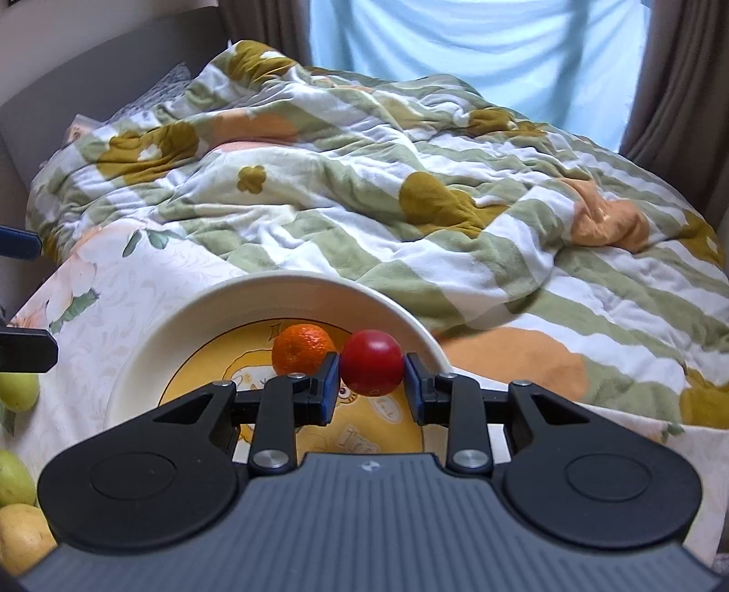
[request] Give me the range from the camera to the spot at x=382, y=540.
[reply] 1.5 inches
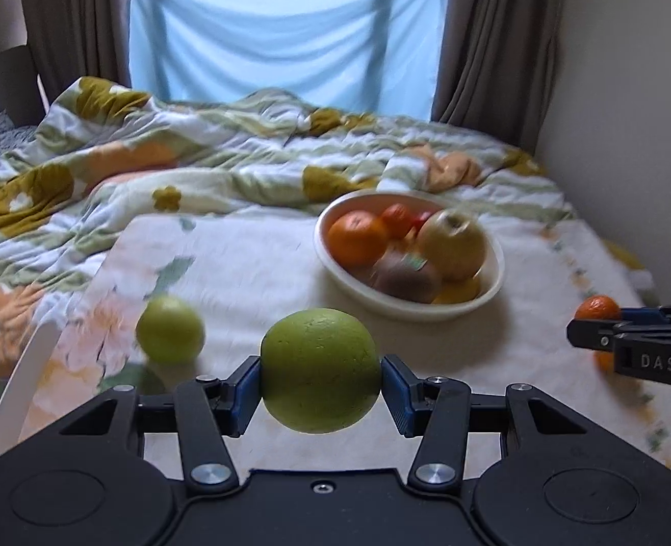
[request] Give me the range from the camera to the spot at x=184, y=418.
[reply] 3.2 inches
